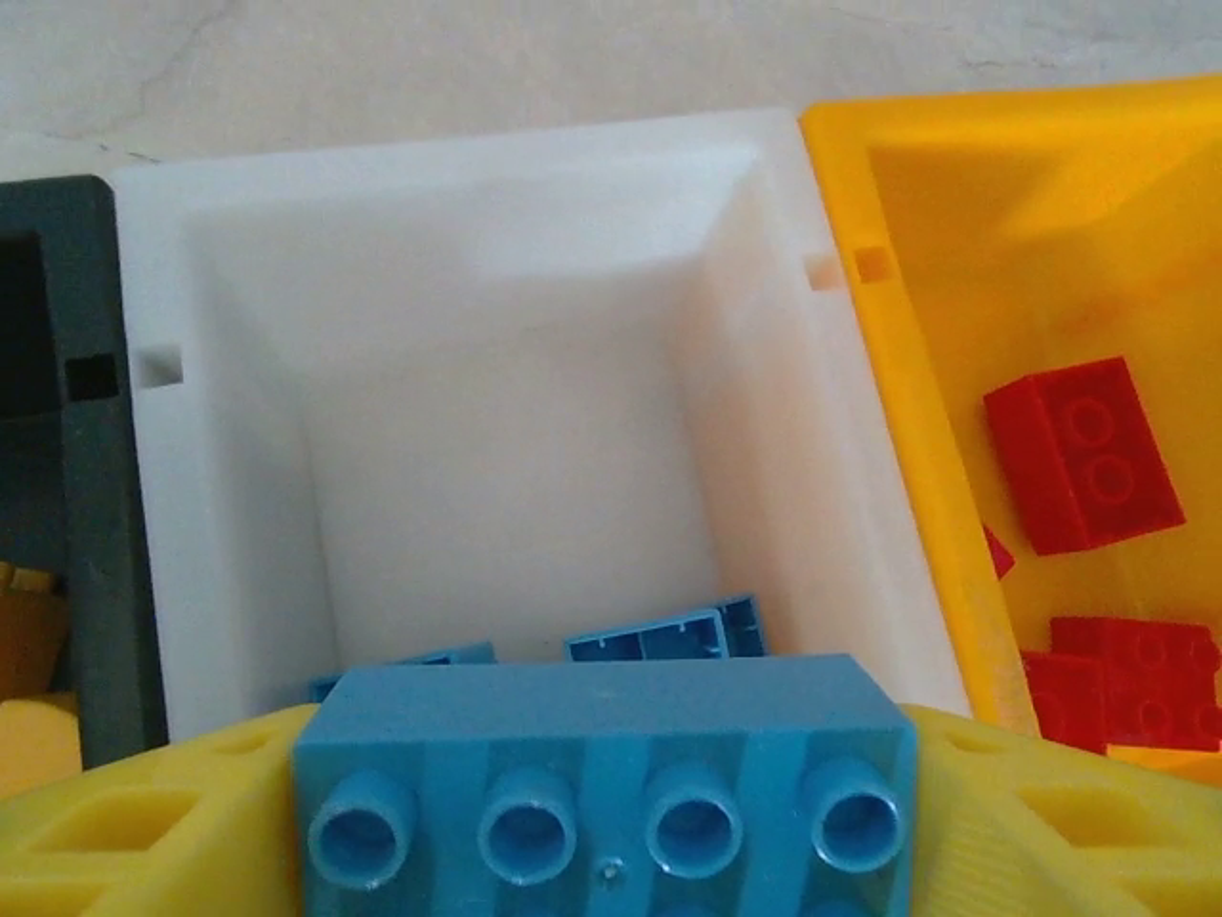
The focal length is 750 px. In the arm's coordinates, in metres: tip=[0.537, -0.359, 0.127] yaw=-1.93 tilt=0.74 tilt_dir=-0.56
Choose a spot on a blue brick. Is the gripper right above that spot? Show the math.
Blue brick: pixel (739, 788)
Going straight down, the gripper lands at: (606, 744)
Gap right in the picture ≈ 0.009 m
Gap up in the picture ≈ -0.003 m
Picture right, in the arm's axes = (cos(yaw), sin(yaw)) = (cos(-1.93), sin(-1.93)) = (-0.352, -0.936)
Picture up, in the arm's axes = (-sin(yaw), cos(yaw)) = (0.936, -0.352)
Move = gap right × picture right + gap up × picture up = 0.009 × (-0.352, -0.936) + (-0.003) × (0.936, -0.352) = (-0.006, -0.007) m
New position = tip + move = (0.537, -0.359) + (-0.006, -0.007) = (0.531, -0.366) m
Length of the move = √((-0.006)² + (-0.007)²) = 0.009 m
Lined up (within 0.02 m)? 0.009 < 0.02, so yes
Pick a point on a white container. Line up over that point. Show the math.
White container: pixel (520, 392)
Going straight down, the gripper lands at: (606, 744)
Gap right in the picture ≈ -0.006 m
Gap up in the picture ≈ 0.079 m
Picture right, in the arm's axes = (cos(yaw), sin(yaw)) = (cos(-1.93), sin(-1.93)) = (-0.352, -0.936)
Picture up, in the arm's axes = (-sin(yaw), cos(yaw)) = (0.936, -0.352)
Move = gap right × picture right + gap up × picture up = -0.006 × (-0.352, -0.936) + 0.079 × (0.936, -0.352) = (0.076, -0.022) m
New position = tip + move = (0.537, -0.359) + (0.076, -0.022) = (0.613, -0.381) m
Length of the move = √(0.076² + (-0.022)²) = 0.079 m
Lined up already (within 0.02 m)? 0.079 ≥ 0.02, so no
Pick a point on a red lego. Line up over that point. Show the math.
Red lego: pixel (1083, 469)
Going straight down, the gripper lands at: (606, 744)
Gap right in the picture ≈ 0.143 m
Gap up in the picture ≈ 0.058 m
Picture right, in the arm's axes = (cos(yaw), sin(yaw)) = (cos(-1.93), sin(-1.93)) = (-0.352, -0.936)
Picture up, in the arm's axes = (-sin(yaw), cos(yaw)) = (0.936, -0.352)
Move = gap right × picture right + gap up × picture up = 0.143 × (-0.352, -0.936) + 0.058 × (0.936, -0.352) = (0.004, -0.154) m
New position = tip + move = (0.537, -0.359) + (0.004, -0.154) = (0.541, -0.513) m
Length of the move = √(0.004² + (-0.154)²) = 0.154 m
Lined up already (within 0.02 m)? 0.154 ≥ 0.02, so no
